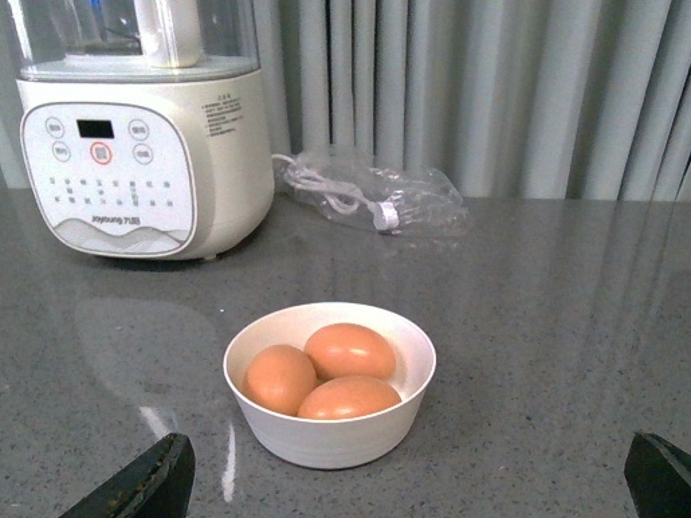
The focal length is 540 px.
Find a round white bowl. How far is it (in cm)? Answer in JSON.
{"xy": [353, 442], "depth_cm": 27.0}
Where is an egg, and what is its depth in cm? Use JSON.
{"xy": [279, 379], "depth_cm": 29.4}
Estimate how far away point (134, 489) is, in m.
0.082
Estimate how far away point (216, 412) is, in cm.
33.1
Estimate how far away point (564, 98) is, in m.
0.655
